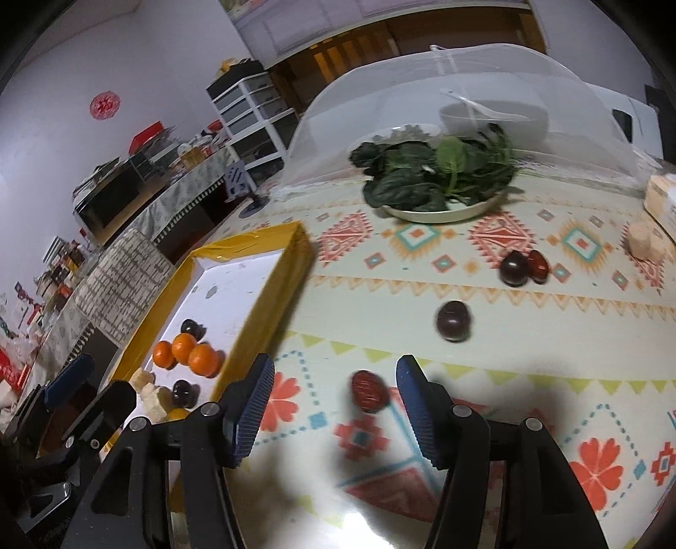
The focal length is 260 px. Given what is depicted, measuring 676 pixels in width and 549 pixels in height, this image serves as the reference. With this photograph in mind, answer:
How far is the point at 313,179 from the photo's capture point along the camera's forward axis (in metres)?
0.465

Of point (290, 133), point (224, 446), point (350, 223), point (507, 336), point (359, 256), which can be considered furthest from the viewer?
point (290, 133)

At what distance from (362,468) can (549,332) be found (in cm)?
15.9

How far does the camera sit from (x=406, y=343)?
7.31 inches

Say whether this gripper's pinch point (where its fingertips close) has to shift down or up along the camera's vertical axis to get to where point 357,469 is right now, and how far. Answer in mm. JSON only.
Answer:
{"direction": "down", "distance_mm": 75}

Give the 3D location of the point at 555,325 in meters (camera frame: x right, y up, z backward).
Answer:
(0.163, -0.025, -0.138)

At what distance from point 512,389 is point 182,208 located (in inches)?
59.99

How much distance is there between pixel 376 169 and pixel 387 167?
0.71 inches

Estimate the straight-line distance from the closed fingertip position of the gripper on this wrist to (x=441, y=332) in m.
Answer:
0.080

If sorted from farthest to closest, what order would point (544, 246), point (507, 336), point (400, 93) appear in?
point (400, 93) → point (544, 246) → point (507, 336)

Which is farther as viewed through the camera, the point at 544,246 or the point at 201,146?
the point at 201,146

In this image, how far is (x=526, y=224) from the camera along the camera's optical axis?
0.690 feet

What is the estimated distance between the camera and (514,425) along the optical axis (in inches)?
2.55

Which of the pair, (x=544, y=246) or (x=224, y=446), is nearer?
(x=224, y=446)

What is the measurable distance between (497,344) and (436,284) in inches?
3.01

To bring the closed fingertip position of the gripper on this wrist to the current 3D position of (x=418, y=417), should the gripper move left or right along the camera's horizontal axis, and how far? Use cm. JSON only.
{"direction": "right", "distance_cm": 2.9}

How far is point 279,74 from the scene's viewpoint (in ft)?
3.855

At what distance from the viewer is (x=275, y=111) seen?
121.2 centimetres

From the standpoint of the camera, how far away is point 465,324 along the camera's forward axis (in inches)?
6.05

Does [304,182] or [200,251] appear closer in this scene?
[200,251]

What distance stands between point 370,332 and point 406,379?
0.105m

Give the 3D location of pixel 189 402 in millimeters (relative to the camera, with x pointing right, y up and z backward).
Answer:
(-143, -109, -210)

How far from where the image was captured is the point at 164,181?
113.4cm

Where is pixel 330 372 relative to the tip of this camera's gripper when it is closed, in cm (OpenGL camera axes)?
(-0.4, -2.6, -6.5)

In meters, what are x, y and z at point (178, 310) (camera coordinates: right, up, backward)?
(-0.246, -0.029, -0.359)

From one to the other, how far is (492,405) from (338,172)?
17.14 inches

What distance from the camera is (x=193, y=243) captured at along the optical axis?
60.49 inches
